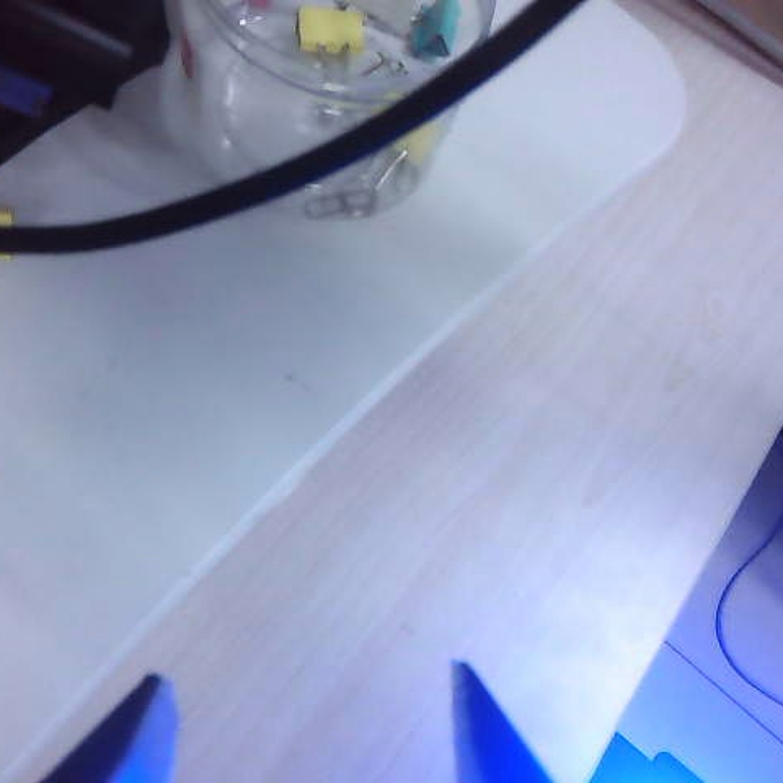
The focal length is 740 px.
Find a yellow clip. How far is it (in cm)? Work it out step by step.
Pixel: (331, 31)
Edge pixels: (297, 30), (362, 30)
Size in the image = 362 - 297 = 65 px
Actual size ~ 2.7 cm
Distance from the camera = focal length * actual size / size in the image = 740 * 2.7 / 65 = 30.7 cm
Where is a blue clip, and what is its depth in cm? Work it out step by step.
Pixel: (433, 33)
Edge pixels: (413, 28), (455, 28)
Size in the image = 455 - 413 = 42 px
Actual size ~ 1.8 cm
Distance from the camera = focal length * actual size / size in the image = 740 * 1.8 / 42 = 31.7 cm
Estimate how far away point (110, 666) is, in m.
0.202
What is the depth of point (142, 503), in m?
0.219
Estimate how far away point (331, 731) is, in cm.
26.3
